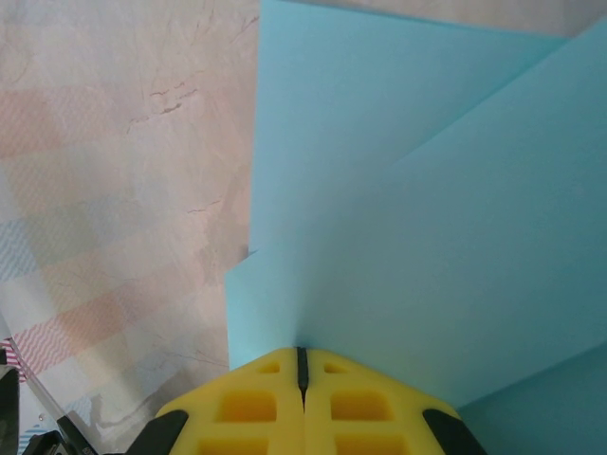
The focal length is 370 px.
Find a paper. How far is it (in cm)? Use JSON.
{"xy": [456, 280], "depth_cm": 6.1}
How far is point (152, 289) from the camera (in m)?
0.14
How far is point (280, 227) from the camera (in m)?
0.08
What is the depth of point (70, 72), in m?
0.12
